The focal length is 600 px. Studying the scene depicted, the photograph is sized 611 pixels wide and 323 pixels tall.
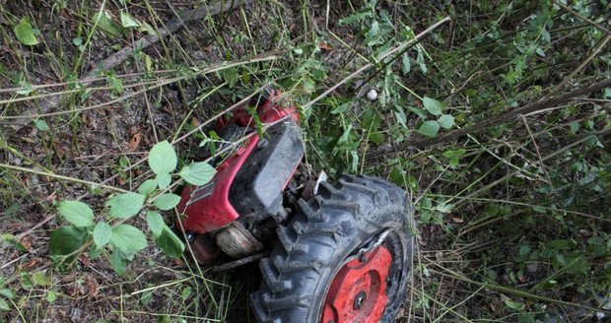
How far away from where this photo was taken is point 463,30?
372cm

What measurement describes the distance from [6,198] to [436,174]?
2.22 metres

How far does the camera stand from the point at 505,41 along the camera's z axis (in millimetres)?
3229

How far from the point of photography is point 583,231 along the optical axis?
3484 millimetres

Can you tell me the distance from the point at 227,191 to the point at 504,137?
1.65 m

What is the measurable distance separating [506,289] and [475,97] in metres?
1.06

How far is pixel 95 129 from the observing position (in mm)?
2713

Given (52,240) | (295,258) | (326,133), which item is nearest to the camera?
(52,240)

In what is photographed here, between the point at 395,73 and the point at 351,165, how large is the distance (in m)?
0.78

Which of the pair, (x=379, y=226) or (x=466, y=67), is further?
(x=466, y=67)

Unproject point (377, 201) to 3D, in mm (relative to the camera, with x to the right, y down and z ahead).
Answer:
(312, 172, 2594)

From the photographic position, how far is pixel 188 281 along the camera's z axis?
273 centimetres

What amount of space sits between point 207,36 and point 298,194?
3.09 ft

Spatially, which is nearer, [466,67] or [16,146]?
[16,146]

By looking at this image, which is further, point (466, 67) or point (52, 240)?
point (466, 67)

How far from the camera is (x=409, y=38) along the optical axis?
2.60 metres

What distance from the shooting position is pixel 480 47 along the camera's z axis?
313 cm

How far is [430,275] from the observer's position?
3371 millimetres

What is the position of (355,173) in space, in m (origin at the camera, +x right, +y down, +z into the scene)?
(0.24, 0.06, 2.88)

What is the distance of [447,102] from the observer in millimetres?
3299

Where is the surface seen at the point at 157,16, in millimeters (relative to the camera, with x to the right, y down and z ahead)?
(-670, -657, 2719)

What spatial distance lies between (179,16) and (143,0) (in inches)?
7.8

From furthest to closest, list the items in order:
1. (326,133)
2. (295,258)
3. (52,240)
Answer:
(326,133) → (295,258) → (52,240)
